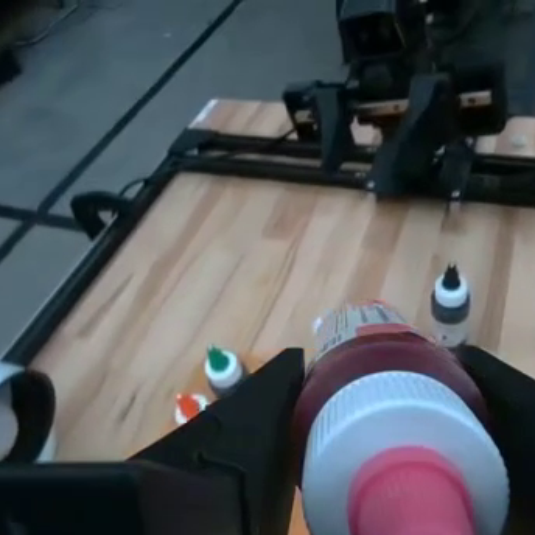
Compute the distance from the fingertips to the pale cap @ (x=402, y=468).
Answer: About 1.8 in straight-line.
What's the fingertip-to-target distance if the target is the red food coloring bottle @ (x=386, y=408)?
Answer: It measures 1.7 in.
